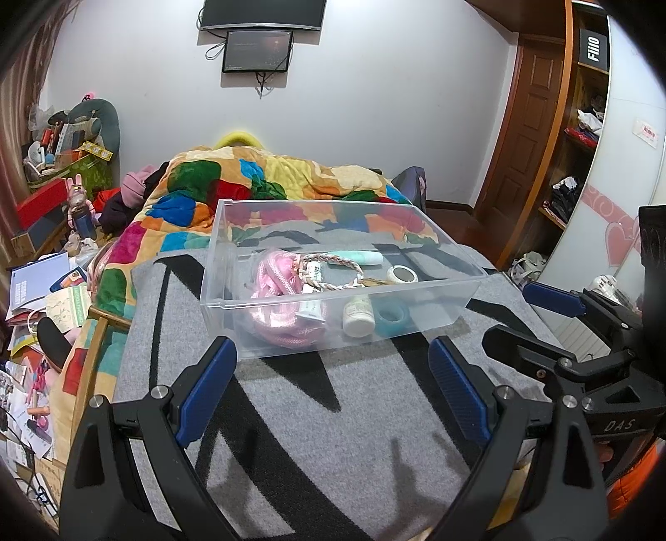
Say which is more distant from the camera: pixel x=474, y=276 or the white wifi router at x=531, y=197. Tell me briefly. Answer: I can't see the white wifi router here.
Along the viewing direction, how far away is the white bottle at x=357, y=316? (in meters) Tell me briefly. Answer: It's roughly 0.195 metres from the lens.
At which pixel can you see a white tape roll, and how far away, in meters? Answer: x=401, y=274, 0.284 metres
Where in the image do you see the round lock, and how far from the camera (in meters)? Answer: I can't tell, because I don't see any round lock.
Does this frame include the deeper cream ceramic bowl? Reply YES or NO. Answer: NO
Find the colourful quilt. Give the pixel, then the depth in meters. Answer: x=266, y=178, 0.783 metres
